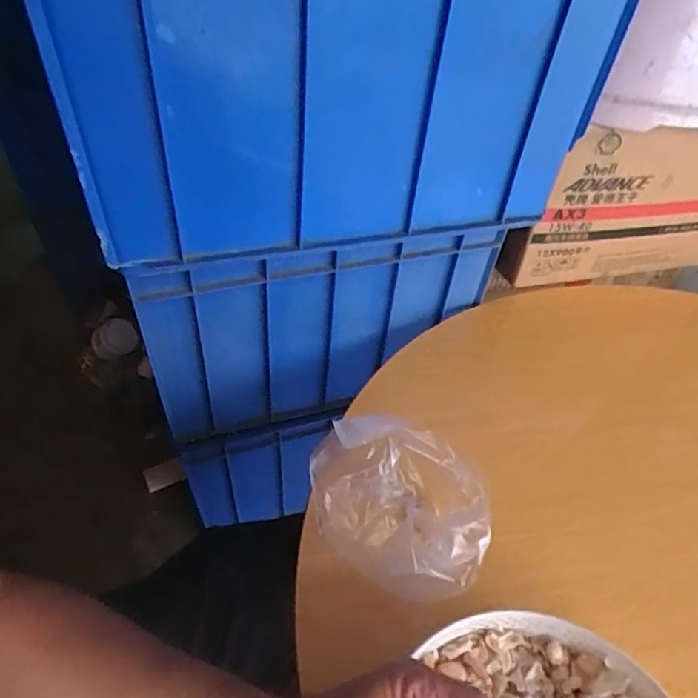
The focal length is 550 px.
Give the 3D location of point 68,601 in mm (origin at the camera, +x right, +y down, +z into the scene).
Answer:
(-190, 171, 373)

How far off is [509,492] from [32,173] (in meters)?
1.024

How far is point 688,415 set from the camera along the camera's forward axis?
2.174ft

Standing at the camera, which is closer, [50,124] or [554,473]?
[554,473]

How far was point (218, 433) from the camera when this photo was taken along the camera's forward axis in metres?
0.792

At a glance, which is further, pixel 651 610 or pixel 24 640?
pixel 651 610

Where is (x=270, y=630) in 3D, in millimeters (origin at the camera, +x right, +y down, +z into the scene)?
(-69, 247, 484)

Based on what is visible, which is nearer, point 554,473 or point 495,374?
point 554,473

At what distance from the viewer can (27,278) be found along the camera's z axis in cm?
141.9

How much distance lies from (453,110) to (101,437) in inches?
38.41

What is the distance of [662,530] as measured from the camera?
0.546m

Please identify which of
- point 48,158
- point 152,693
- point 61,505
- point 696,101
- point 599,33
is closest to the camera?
point 152,693

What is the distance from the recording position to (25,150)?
0.979 m

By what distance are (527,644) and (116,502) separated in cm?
87.7

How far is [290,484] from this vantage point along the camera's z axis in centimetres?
87.2

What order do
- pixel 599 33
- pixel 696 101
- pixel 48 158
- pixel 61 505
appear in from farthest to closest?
pixel 61 505, pixel 48 158, pixel 696 101, pixel 599 33

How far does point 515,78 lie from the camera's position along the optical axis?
556 millimetres

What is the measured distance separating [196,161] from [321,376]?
0.326 m

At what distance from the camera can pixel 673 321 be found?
0.819m

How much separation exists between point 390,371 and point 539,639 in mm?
330

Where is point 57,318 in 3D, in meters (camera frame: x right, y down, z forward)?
(-0.731, -0.075, 1.386)

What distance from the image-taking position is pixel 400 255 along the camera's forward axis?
66.5cm

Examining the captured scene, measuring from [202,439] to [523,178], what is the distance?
55.6 centimetres
